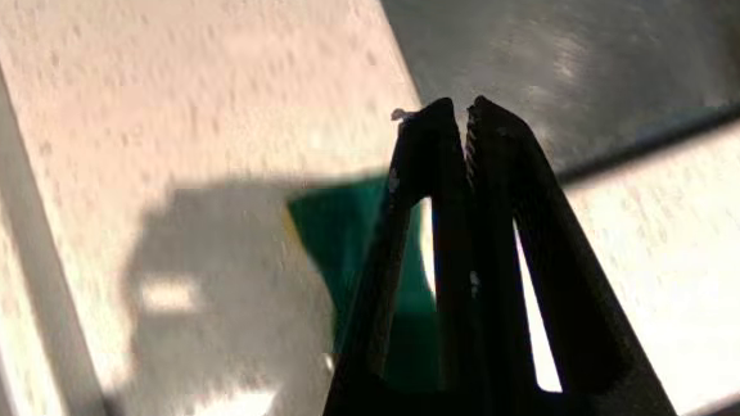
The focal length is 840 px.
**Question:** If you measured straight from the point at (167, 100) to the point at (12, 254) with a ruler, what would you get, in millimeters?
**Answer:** 89 millimeters.

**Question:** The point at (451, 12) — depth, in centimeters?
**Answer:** 56.9 centimeters.

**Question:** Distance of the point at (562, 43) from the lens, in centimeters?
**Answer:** 56.8 centimeters.

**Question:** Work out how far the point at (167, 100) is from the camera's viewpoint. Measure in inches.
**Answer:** 13.3 inches.

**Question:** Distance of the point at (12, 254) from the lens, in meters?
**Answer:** 0.285 meters.

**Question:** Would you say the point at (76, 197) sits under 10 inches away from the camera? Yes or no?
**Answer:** No.

